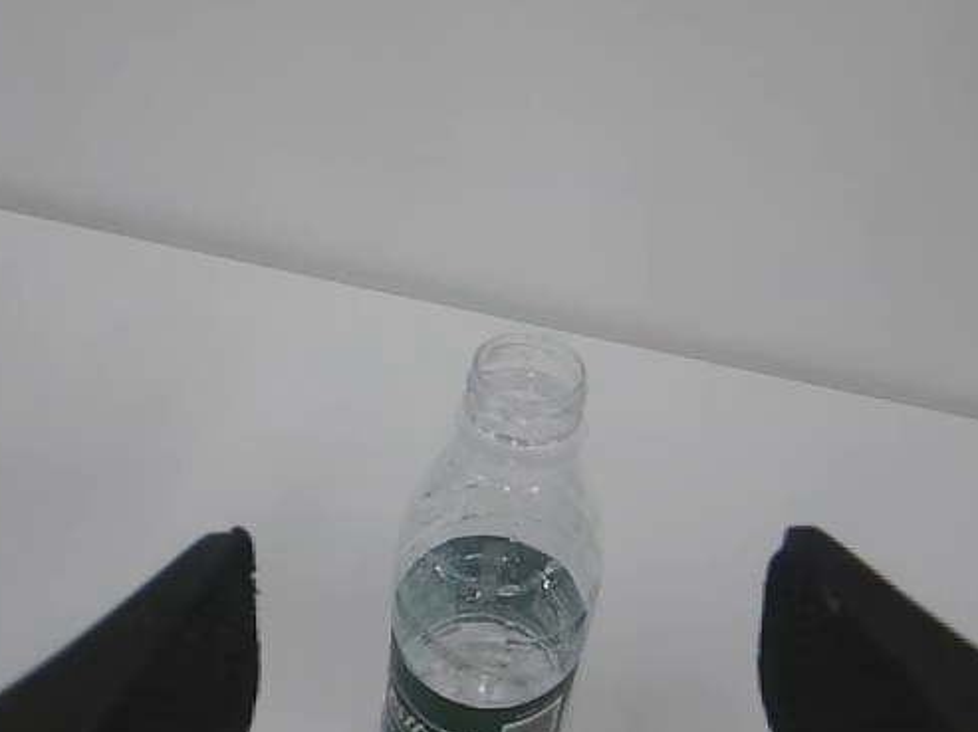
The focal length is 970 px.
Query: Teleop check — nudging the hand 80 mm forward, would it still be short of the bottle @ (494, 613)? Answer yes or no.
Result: Yes
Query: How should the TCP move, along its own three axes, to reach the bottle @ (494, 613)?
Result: 1 mm to the left, 96 mm down, 109 mm forward
